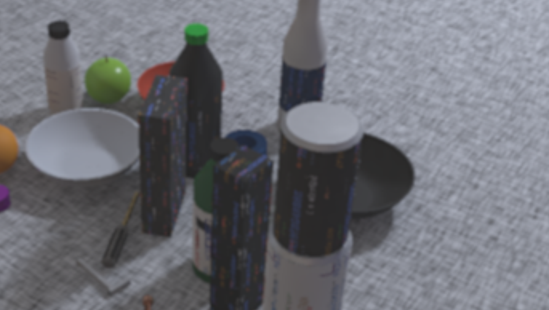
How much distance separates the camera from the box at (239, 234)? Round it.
around 38 inches
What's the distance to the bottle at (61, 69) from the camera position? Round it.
around 50 inches
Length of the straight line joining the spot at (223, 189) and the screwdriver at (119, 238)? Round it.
around 9 inches
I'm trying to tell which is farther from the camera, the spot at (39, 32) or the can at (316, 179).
the spot at (39, 32)
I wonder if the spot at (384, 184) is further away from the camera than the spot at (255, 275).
yes
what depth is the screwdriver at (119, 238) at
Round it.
around 44 inches
